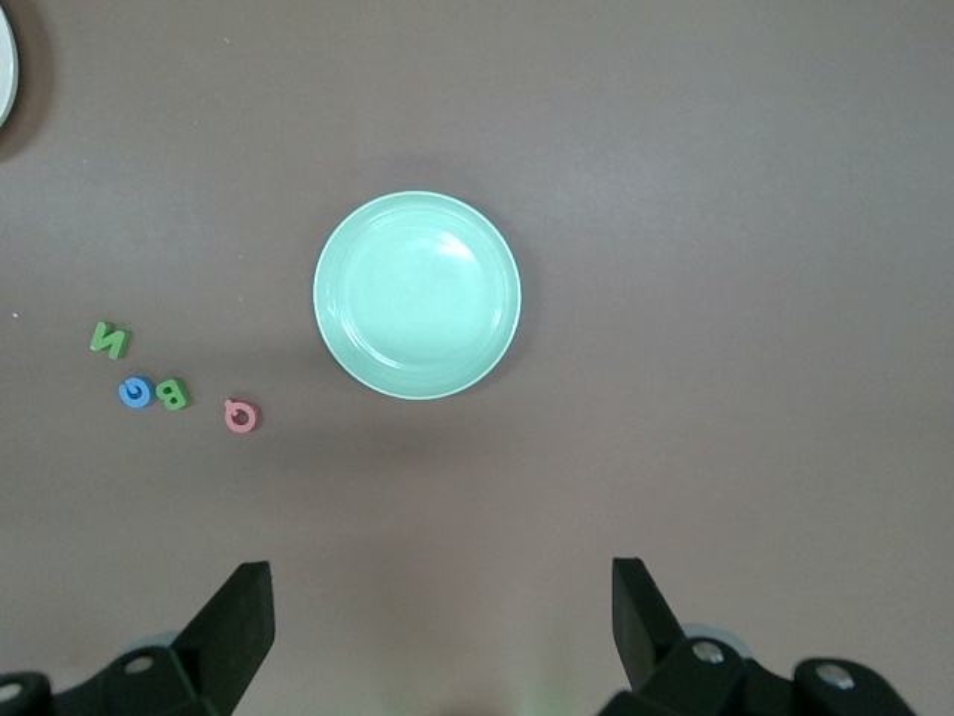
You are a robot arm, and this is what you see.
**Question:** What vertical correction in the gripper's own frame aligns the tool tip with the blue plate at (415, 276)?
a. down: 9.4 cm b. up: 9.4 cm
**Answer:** b

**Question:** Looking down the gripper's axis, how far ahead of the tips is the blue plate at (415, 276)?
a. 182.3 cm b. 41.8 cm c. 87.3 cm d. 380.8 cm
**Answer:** b

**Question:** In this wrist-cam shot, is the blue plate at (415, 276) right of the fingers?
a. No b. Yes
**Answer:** a

